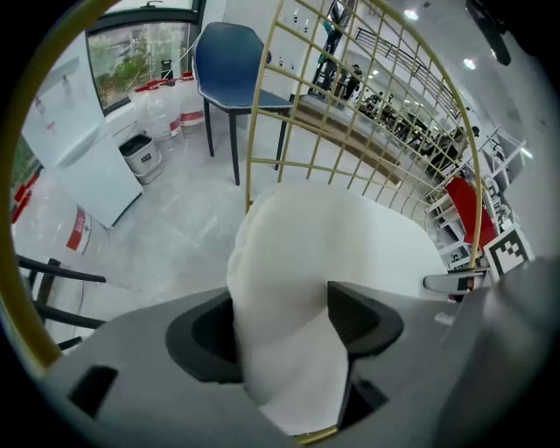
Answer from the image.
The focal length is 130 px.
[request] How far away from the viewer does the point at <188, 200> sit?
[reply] 0.60 metres.
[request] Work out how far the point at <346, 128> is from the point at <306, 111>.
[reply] 0.58 metres.
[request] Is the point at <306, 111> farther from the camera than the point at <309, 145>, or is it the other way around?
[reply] The point at <306, 111>.
